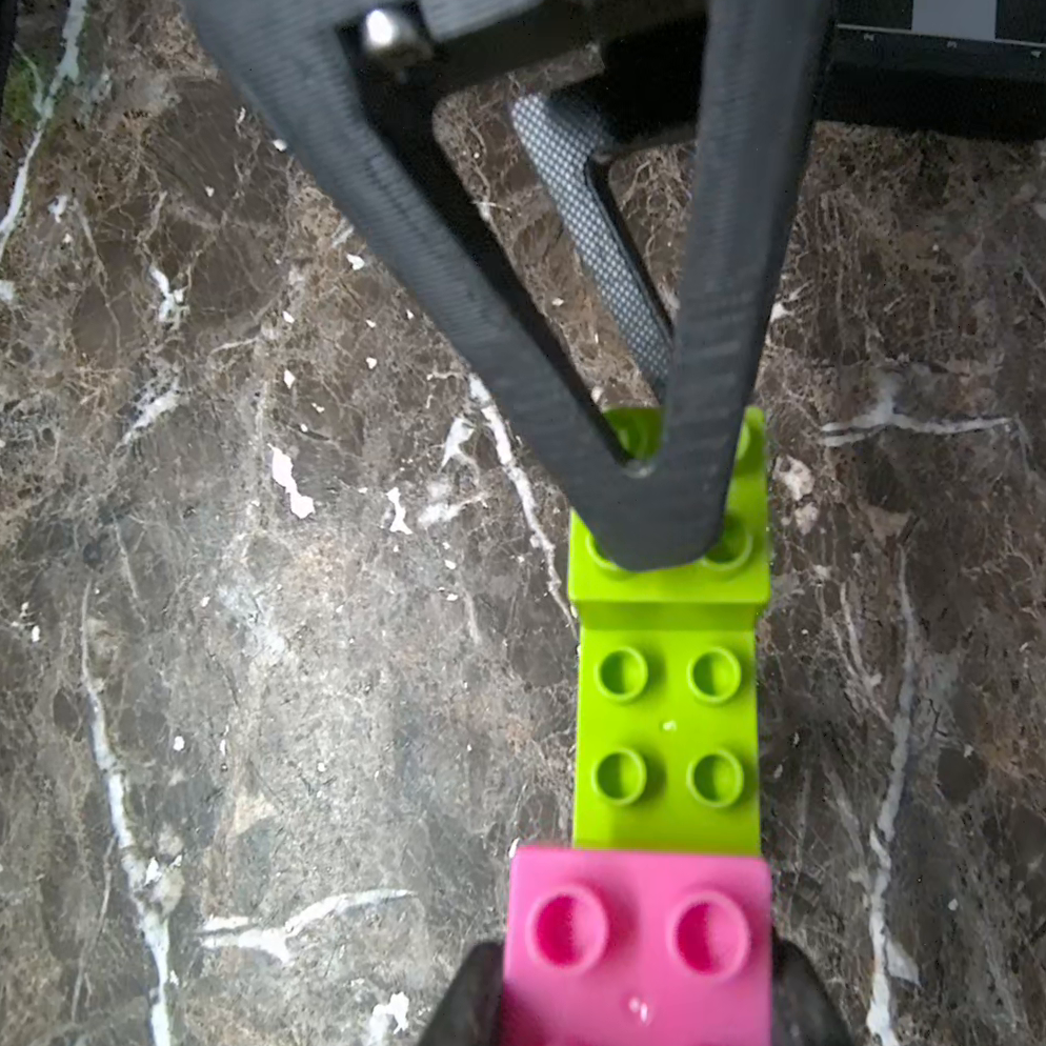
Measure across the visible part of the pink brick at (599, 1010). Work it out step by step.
Real size ≈ 3.0 cm
Opposite edges: (502, 1006), (769, 1019)
Apparent size = √((769 - 502)² + (1019 - 1006)²) = 267 px
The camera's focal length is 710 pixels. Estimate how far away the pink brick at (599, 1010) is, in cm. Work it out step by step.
Depth = focal length · real size / apparent size = 710 · 3.0 / 267 = 8.0 cm
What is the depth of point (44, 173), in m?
0.316
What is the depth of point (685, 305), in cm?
8.1
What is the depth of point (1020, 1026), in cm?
22.0
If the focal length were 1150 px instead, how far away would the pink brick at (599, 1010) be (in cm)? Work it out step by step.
Depth = focal length · real size / apparent size = 1150 · 3.0 / 267 = 12.9 cm
